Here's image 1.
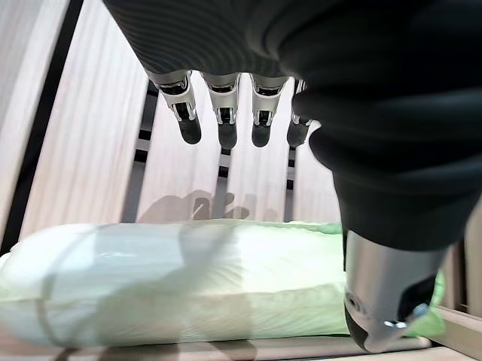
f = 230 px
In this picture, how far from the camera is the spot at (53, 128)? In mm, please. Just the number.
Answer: 207
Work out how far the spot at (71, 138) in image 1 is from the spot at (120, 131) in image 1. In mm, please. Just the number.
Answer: 40
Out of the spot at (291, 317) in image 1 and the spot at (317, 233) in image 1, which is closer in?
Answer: spot at (291, 317) in image 1
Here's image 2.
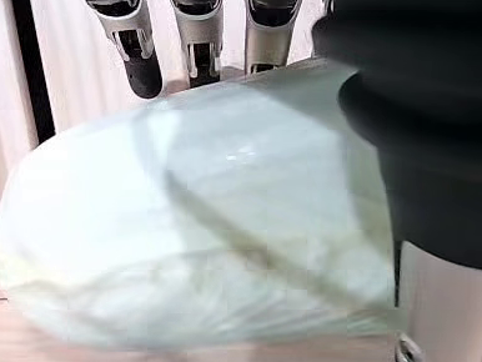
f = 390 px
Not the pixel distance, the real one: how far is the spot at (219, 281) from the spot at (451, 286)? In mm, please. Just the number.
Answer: 62
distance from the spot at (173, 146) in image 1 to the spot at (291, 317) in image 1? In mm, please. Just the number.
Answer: 186
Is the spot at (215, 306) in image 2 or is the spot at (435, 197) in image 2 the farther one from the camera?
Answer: spot at (215, 306) in image 2
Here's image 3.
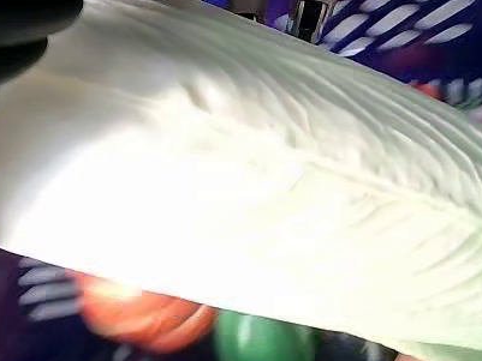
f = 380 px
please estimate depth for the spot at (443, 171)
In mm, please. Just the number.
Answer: 118
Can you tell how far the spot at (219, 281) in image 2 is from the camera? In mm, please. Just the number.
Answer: 111
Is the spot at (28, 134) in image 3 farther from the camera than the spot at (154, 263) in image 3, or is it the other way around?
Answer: spot at (154, 263) in image 3
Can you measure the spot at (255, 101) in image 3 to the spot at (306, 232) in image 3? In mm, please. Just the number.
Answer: 52
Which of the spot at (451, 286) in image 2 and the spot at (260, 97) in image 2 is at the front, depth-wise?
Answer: spot at (451, 286) in image 2
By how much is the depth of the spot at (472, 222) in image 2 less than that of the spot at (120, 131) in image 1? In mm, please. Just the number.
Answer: 164
